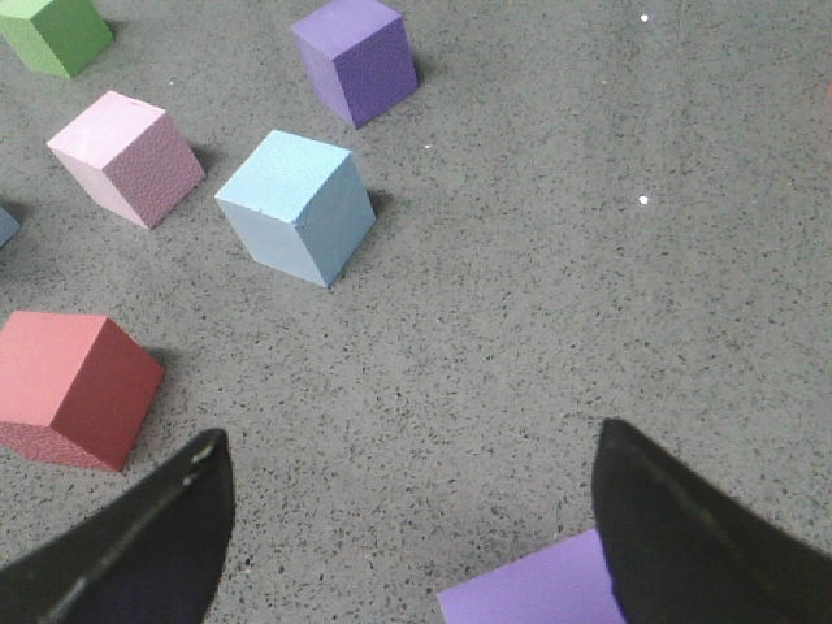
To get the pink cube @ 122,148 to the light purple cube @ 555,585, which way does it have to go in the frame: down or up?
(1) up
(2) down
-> 2
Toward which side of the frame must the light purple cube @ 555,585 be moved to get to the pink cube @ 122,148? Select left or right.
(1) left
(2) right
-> 1
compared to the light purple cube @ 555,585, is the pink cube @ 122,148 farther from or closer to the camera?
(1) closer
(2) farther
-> 2
